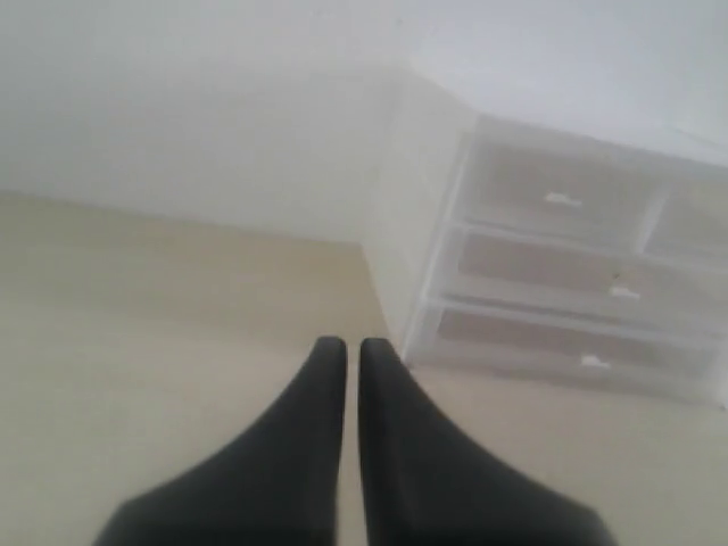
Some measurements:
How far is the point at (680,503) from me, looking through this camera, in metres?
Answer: Approximately 0.431 m
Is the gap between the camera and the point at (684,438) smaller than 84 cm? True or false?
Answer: True
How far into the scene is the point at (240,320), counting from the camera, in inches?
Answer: Approximately 20.8 in
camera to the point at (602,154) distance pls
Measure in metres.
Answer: Approximately 0.435 m
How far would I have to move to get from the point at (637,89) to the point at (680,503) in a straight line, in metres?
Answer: Approximately 0.477 m
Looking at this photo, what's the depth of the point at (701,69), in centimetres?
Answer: Approximately 68.9 cm
